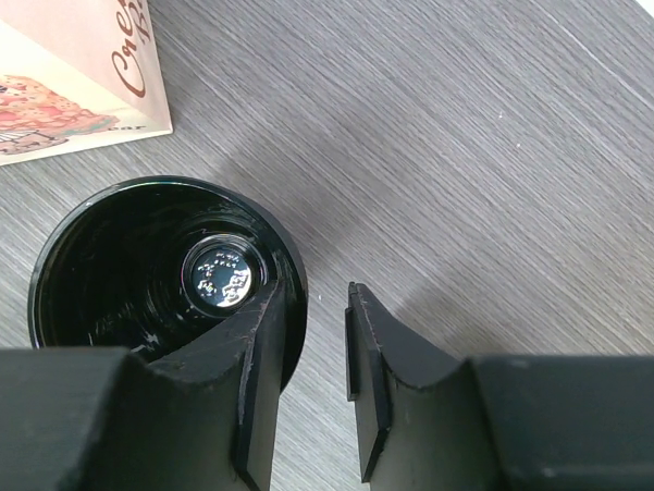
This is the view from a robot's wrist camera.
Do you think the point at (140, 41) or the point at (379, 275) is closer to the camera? the point at (140, 41)
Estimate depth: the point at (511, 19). 10.2 inches
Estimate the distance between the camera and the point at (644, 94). 10.4 inches
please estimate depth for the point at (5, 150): 9.0 inches
